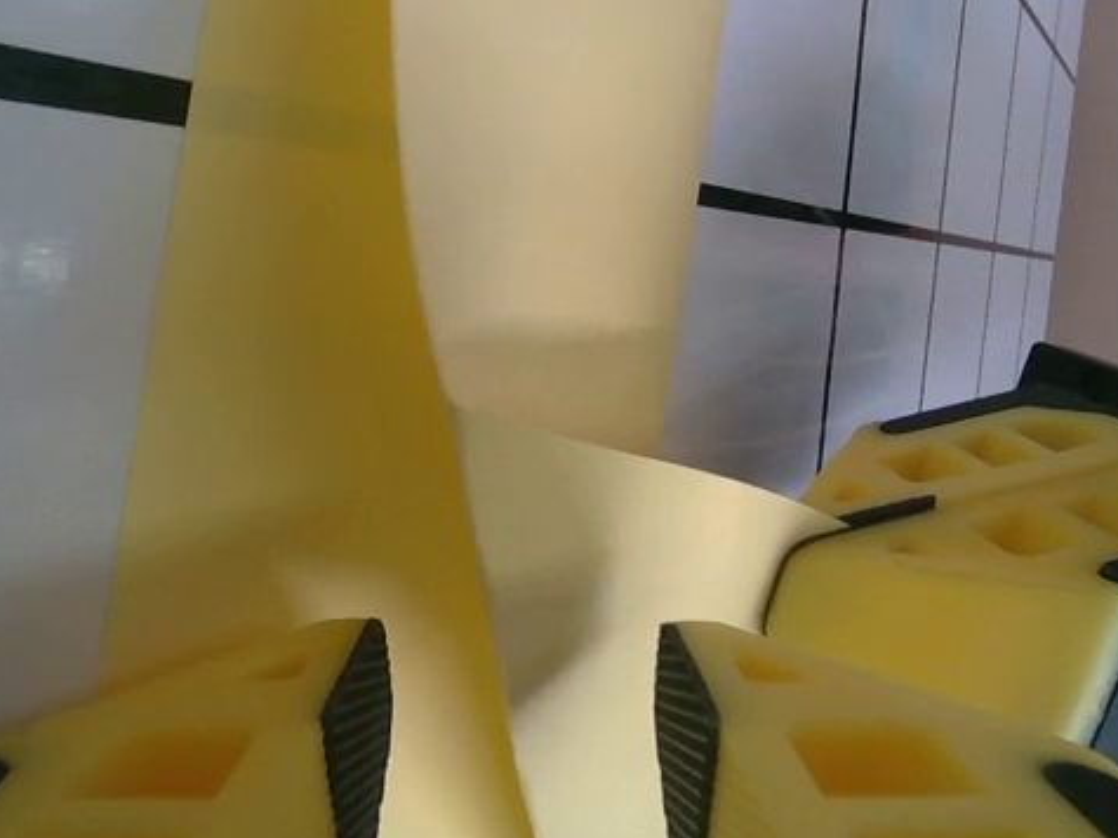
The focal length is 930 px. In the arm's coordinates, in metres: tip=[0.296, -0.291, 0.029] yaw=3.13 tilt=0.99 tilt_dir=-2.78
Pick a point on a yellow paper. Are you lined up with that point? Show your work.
Yellow paper: at (295, 476)
Going straight down, the gripper lands at: (380, 611)
Offset right in the picture: about -0.011 m
Offset up in the picture: about 0.019 m
Picture right, in the arm's axes = (cos(yaw), sin(yaw)) = (cos(3.13), sin(3.13)) = (-1.000, 0.012)
Picture up, in the arm's axes = (-sin(yaw), cos(yaw)) = (-0.012, -1.000)
Move = offset right * picture right + offset up * picture up = -0.011 * (-1.000, 0.012) + 0.019 * (-0.012, -1.000) = (0.011, -0.019) m
Goal = tip + move = (0.296, -0.291) + (0.011, -0.019) = (0.307, -0.310) m
Distance to move = sqrt(0.011^2 + (-0.019)^2) = 0.022 m
Lined up (within 0.02 m)? 0.022 >= 0.02, so no
